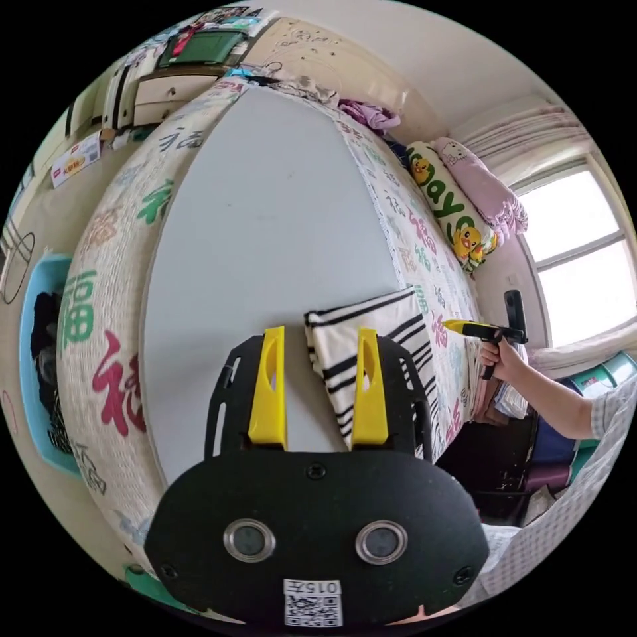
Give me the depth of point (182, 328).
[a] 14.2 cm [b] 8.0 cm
a
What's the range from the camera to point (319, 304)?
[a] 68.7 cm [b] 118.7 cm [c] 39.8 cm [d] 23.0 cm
d
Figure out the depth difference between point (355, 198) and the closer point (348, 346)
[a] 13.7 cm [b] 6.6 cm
a
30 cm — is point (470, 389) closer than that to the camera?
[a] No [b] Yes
a
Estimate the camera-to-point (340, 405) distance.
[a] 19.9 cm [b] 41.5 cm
a
